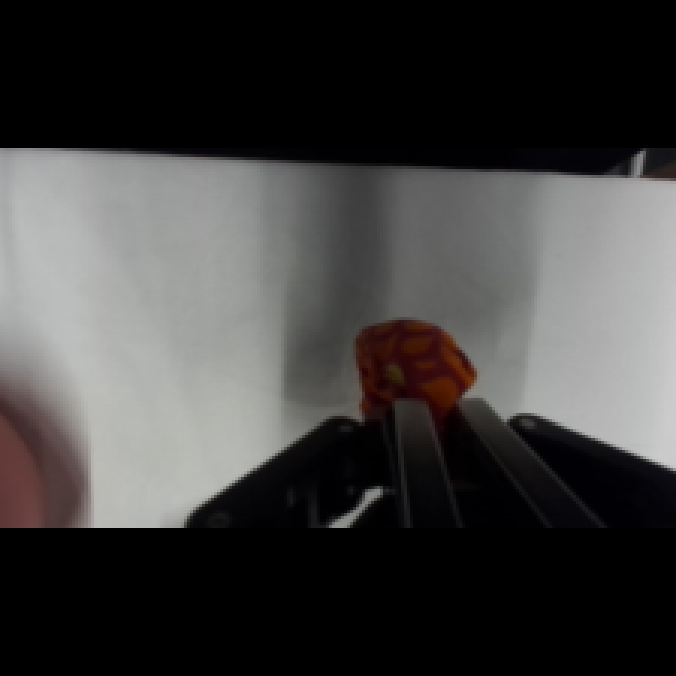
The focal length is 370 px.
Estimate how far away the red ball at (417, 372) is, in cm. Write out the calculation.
Actual span ≈ 4.3 cm
Opposite edges: (360, 372), (475, 372)
Span in the image = 475 − 360 = 115 px
Depth = focal length × actual span / span in the image = 370 × 4.3 / 115 = 13.8 cm
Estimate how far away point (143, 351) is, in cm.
19.8
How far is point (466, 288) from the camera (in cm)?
20.0
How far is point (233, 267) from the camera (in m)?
0.195
